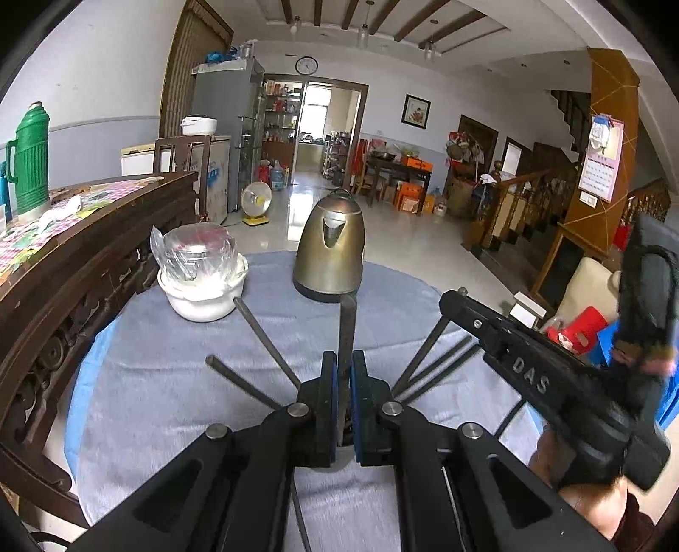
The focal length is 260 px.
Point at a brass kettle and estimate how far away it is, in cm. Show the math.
Pixel: (329, 261)
Edges: (321, 301), (344, 189)
Size in the image = sqrt((344 - 321)^2 + (301 - 189)^2) = 114 px
Real size ≈ 23.9 cm
Depth = focal length * real size / size in the image = 260 * 23.9 / 114 = 54.5 cm
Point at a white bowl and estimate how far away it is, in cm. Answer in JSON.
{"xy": [211, 309], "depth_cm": 42.2}
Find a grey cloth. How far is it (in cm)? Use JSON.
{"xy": [156, 393], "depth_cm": 29.7}
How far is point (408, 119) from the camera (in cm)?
370.7
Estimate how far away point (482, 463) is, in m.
0.05
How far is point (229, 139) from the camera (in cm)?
200.5
